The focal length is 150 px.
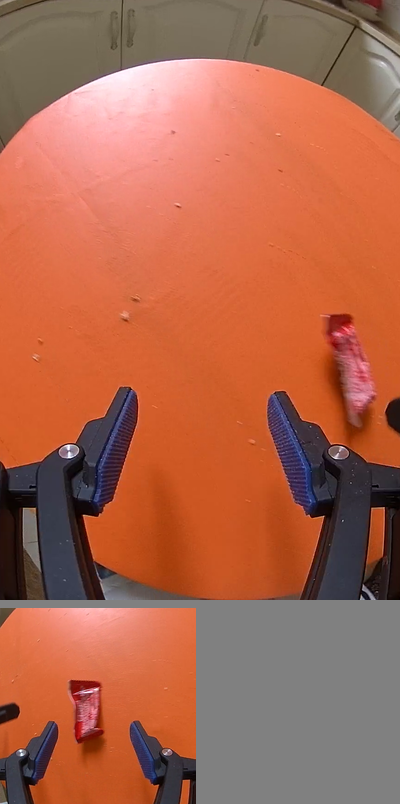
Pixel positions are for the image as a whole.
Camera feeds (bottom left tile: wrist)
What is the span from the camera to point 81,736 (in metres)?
0.150

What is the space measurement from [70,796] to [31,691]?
0.499 ft

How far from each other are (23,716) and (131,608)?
0.768 ft

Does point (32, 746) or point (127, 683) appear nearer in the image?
point (32, 746)

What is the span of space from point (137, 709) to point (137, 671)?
46 millimetres

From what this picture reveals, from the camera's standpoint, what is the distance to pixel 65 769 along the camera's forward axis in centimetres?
16.0

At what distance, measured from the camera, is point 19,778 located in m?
0.059

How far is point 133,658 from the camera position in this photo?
0.170 metres

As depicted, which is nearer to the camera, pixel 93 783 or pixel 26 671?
pixel 93 783

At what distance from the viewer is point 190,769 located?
0.227 feet

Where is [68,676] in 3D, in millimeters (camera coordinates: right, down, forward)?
(-39, -38, 185)

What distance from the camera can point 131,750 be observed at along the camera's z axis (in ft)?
0.486

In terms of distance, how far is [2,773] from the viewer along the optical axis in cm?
6.6

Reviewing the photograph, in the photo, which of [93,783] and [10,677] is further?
[10,677]

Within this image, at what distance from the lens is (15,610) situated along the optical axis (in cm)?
27.7

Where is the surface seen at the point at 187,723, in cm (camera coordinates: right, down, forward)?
(9.8, 2.2, 13.9)

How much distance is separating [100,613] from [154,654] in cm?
11.3
